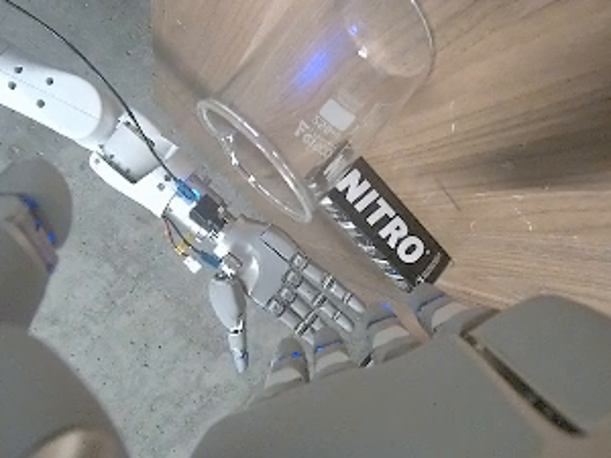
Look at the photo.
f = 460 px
How distant is the box @ column 390, row 229 from the surface at column 51, row 19? No need to be exact. Write numbers in words. Thirty-four inches.
Distance from camera: which is greater, the surface at column 51, row 19 or the box @ column 390, row 229? The surface at column 51, row 19.
I need to know if the surface at column 220, row 249 is closer than 9 inches to the camera. (yes/no) No.
depth from camera for the surface at column 567, row 45
No need to be exact. Write numbers in words. Seven inches.
